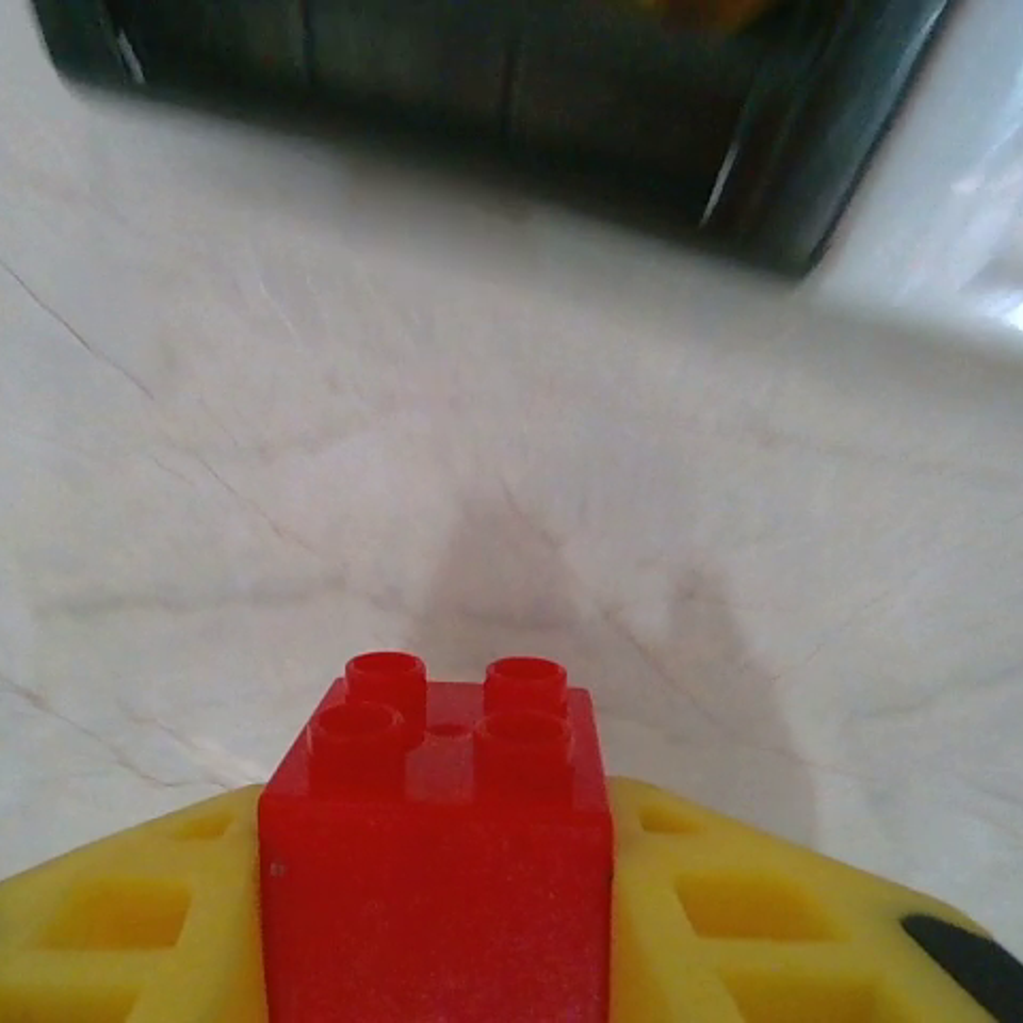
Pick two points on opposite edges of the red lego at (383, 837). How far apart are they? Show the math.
Actual size ≈ 3.1 cm
Edges: (258, 837), (612, 837)
Size in pixels = 612 - 258 = 354 px
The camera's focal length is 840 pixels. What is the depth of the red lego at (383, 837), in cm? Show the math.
Distance from the camera = focal length × actual size / size in pixels = 840 × 3.1 / 354 = 7.4 cm
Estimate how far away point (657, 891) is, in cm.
6.7
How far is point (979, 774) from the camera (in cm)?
13.2
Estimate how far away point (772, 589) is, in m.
0.139
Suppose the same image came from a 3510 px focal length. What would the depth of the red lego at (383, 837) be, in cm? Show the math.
Distance from the camera = focal length × actual size / size in pixels = 3510 × 3.1 / 354 = 30.7 cm
